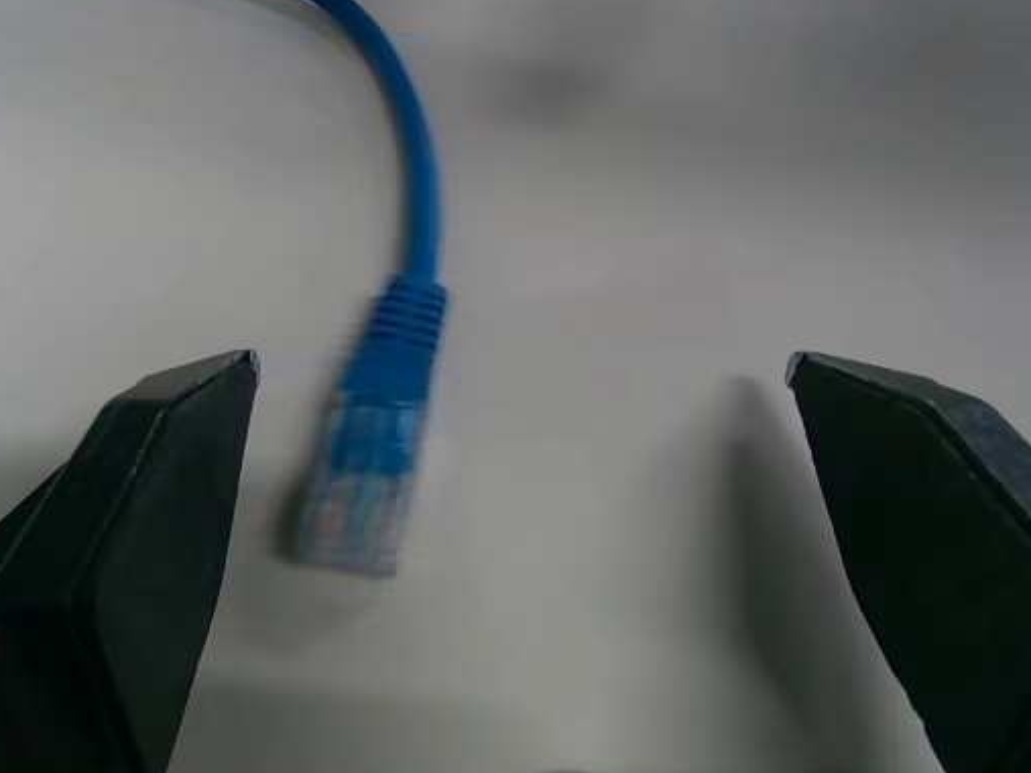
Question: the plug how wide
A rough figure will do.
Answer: Looks like 1 centimeter.

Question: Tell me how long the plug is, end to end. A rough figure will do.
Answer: My estimate is 4 centimeters.

